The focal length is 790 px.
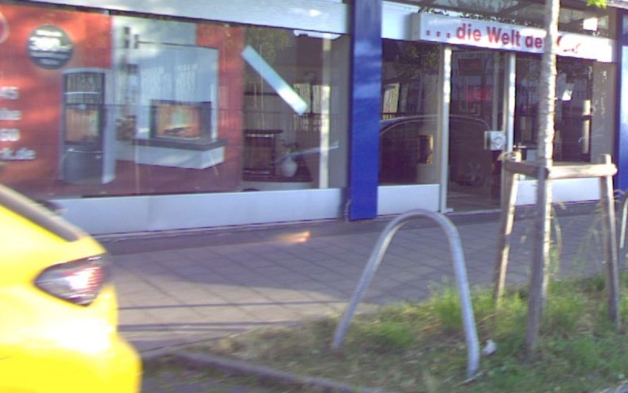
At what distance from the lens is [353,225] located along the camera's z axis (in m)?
9.20

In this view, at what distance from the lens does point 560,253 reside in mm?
7662

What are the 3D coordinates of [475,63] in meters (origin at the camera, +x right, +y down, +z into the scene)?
(3.08, -2.44, 14.75)

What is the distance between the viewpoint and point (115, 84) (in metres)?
8.25

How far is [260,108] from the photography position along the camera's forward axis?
37.0 feet

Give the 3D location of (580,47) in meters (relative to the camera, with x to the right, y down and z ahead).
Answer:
(3.98, -2.15, 11.28)

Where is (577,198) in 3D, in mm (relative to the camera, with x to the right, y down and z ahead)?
(4082, 60, 11849)

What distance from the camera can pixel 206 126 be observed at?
876 centimetres

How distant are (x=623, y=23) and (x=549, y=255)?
6.02m

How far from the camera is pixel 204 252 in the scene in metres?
7.54

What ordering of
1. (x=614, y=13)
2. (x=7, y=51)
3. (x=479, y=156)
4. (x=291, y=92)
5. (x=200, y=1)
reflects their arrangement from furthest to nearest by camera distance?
1. (x=479, y=156)
2. (x=614, y=13)
3. (x=291, y=92)
4. (x=200, y=1)
5. (x=7, y=51)

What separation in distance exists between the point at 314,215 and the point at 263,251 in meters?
1.97

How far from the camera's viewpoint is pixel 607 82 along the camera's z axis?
12.3 metres

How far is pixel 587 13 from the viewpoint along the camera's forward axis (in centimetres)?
1166

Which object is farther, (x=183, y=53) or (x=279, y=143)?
(x=279, y=143)

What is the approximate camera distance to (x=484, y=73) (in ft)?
48.0

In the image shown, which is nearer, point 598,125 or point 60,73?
point 60,73

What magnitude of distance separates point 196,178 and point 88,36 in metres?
1.75

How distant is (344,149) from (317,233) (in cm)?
158

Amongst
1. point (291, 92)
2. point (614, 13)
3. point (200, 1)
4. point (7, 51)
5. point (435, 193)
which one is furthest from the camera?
point (614, 13)

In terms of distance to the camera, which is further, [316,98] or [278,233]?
[316,98]

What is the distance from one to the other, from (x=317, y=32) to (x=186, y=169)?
3.22 meters

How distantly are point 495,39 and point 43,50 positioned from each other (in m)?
5.54
